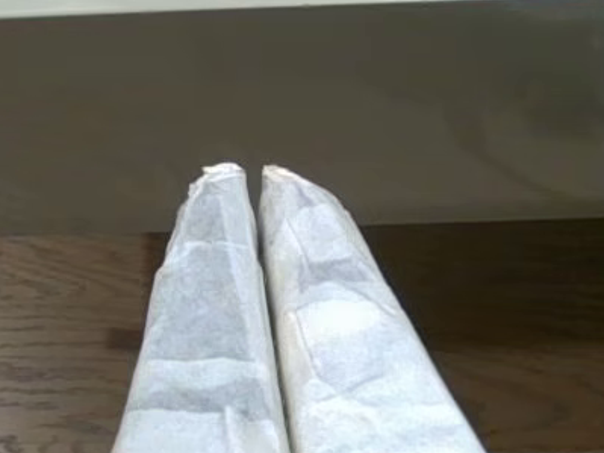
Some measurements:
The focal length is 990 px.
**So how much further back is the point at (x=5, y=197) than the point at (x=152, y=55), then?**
Looks like 4.1 in.

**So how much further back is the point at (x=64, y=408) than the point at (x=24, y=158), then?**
Looks like 18.3 in.

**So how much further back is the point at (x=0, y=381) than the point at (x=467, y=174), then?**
Looks like 16.3 in.

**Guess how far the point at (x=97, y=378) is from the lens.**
I'd estimate 33.8 in.

